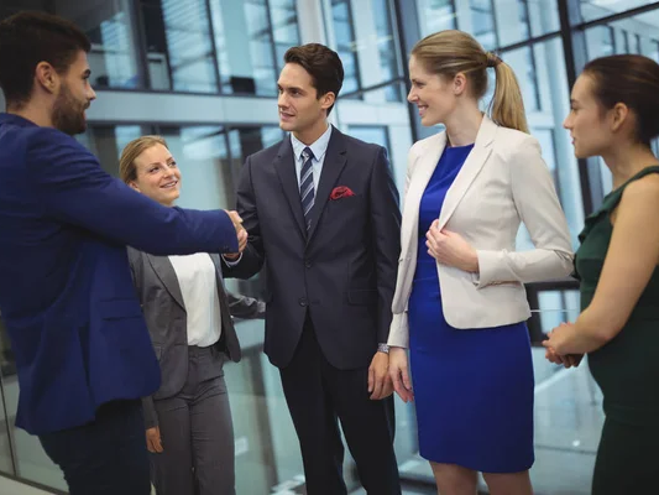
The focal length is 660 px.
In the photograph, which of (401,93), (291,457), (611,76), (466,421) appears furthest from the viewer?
(401,93)

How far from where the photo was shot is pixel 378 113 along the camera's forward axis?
10.1 m

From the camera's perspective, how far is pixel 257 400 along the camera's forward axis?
3.01 meters

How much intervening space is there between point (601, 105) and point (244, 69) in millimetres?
10807

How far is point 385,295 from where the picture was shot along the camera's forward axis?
6.24ft

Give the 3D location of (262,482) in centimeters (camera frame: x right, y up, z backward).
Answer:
(-29, -100, -282)

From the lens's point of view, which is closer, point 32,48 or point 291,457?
point 32,48

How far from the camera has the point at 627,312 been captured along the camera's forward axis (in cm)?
130

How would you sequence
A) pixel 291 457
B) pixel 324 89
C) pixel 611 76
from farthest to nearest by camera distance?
1. pixel 291 457
2. pixel 324 89
3. pixel 611 76

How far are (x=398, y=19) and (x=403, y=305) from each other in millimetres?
7727

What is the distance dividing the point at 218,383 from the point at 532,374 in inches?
40.9

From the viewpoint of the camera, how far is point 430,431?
177 cm

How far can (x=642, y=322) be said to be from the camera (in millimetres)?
1336

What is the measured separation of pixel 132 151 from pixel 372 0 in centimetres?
860

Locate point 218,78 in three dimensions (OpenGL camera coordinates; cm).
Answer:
(-189, 287, -1122)

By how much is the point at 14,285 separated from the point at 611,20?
733cm

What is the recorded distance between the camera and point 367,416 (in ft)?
6.34

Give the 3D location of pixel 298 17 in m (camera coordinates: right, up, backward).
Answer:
(-0.51, 3.81, -10.96)

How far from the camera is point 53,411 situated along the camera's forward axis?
1.42 meters

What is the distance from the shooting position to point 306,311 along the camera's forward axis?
1.93m

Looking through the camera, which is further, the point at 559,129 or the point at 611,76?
the point at 559,129

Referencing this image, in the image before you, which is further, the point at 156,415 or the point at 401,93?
the point at 401,93

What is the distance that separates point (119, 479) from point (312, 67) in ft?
4.16
